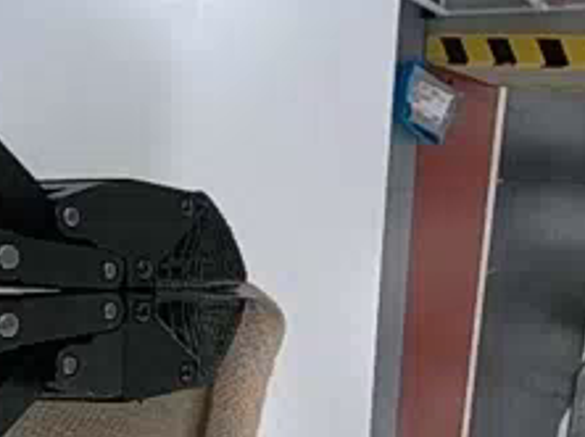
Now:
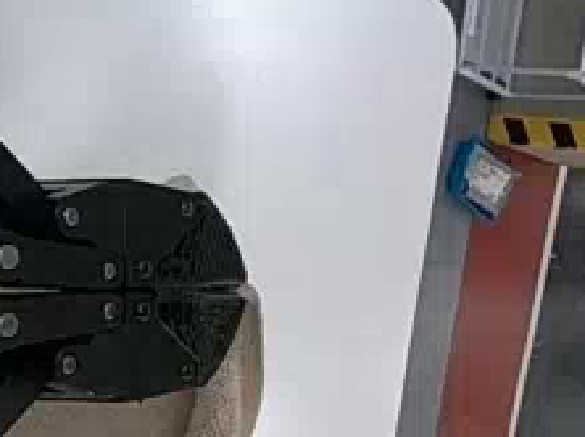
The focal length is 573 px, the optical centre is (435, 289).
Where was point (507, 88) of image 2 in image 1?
[442, 4]
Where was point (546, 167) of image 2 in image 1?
[487, 88]
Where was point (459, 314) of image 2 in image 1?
[413, 242]
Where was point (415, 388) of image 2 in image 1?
[377, 318]
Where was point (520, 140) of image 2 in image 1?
[459, 60]
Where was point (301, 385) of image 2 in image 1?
[288, 253]
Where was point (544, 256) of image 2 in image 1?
[491, 182]
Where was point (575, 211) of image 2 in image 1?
[517, 136]
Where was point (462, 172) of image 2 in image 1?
[404, 95]
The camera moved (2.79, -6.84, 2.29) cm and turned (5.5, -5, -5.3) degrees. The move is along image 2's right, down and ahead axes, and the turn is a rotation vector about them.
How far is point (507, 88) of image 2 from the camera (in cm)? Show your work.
Match in image 1: (442, 4)
Lens distortion: small
Corrected for the turn = (442, 4) rotated by (-5.5, 5, 5.3) degrees = (514, 72)
Disparity in y = 72 - 88 = -16 px
Pixels from centre = 72 - 289 = -217 px
Depth = (focal length * move down - pixels from centre * move ahead) / disparity = (573 * (-6.84) - (-217) * 2.29) / (-16) = (-3919.32 - (-496.93)) / (-16) = -3422.39 / (-16) = 213.9 cm
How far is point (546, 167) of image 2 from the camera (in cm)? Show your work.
Match in image 1: (487, 88)
Lens distortion: small
Corrected for the turn = (487, 88) rotated by (-5.5, 5, 5.3) degrees = (551, 154)
Disparity in y = 154 - 167 = -13 px
Pixels from centre = 154 - 289 = -135 px
Depth = (focal length * move down - pixels from centre * move ahead) / disparity = (573 * (-6.84) - (-135) * 2.29) / (-13) = (-3919.32 - (-309.15)) / (-13) = -3610.17 / (-13) = 277.7 cm
